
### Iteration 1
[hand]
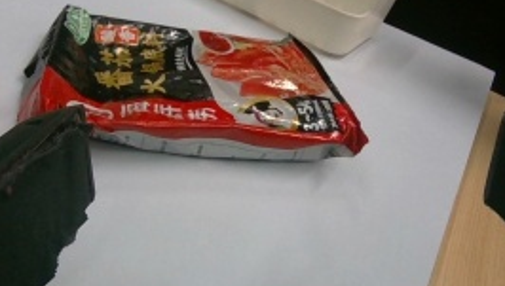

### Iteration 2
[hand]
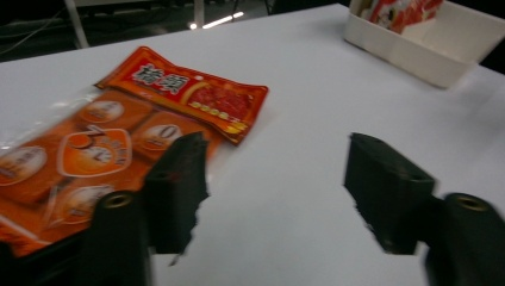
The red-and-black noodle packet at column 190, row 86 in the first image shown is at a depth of 0.27 metres.
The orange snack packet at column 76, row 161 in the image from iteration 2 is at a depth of 0.20 metres.
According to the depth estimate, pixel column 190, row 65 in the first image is 0.29 metres from the camera.
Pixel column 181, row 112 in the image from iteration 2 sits 0.27 metres from the camera.
